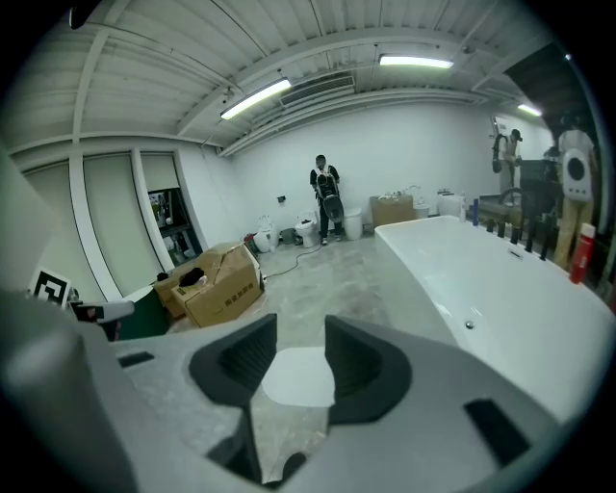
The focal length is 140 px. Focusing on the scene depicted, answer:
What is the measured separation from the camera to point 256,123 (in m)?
2.470

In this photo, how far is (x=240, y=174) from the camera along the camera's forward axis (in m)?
3.381

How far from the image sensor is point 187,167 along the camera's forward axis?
2128 mm

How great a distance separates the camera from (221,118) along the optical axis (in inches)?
79.82

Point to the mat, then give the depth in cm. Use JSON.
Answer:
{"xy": [297, 376], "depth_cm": 67.7}

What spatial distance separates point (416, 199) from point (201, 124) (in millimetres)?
4394

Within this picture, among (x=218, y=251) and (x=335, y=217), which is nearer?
(x=218, y=251)

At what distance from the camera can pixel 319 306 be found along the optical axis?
1.223 meters

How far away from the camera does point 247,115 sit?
2219 millimetres

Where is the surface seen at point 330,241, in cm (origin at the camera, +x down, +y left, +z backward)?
(-9.3, -59.0, -282.1)

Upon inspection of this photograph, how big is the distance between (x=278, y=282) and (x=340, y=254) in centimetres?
99.3

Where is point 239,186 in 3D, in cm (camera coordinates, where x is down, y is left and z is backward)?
(-156.3, 160.7, -349.1)

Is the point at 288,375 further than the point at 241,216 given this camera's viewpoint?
No

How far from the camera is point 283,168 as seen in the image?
10.084ft

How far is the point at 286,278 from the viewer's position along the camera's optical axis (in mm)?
1851

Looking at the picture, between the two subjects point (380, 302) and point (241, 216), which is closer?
point (380, 302)

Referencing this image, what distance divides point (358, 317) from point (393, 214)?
1.829 meters

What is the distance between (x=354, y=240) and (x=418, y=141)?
8.285 ft
